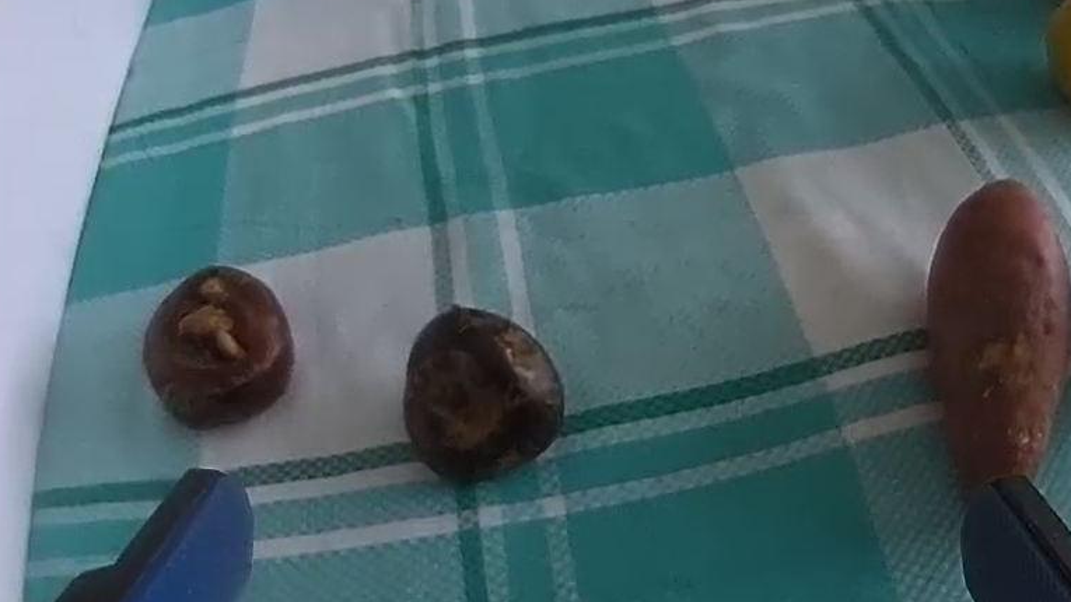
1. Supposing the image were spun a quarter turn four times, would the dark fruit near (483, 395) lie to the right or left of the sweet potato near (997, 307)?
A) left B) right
A)
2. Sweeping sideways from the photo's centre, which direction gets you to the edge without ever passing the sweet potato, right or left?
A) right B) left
B)
